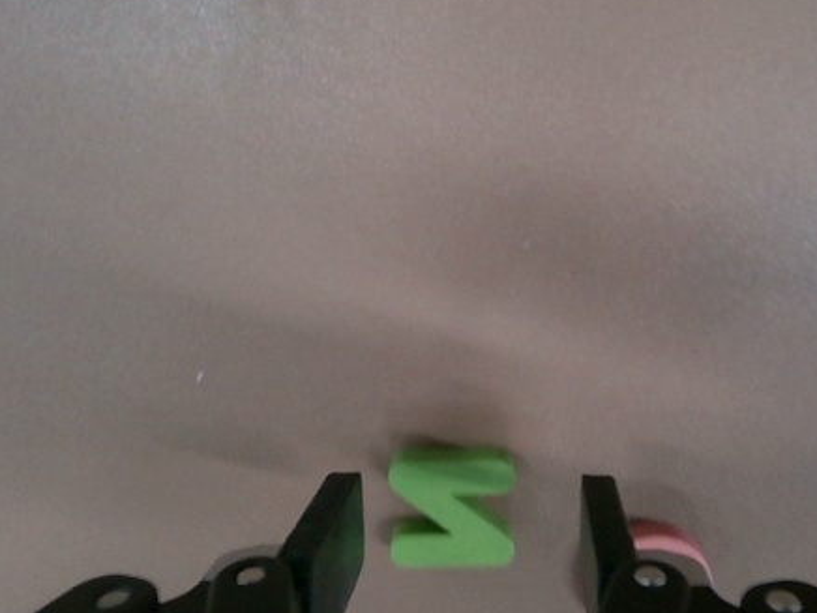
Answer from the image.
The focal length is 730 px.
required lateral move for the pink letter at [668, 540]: right
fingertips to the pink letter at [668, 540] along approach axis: 0.9 inches
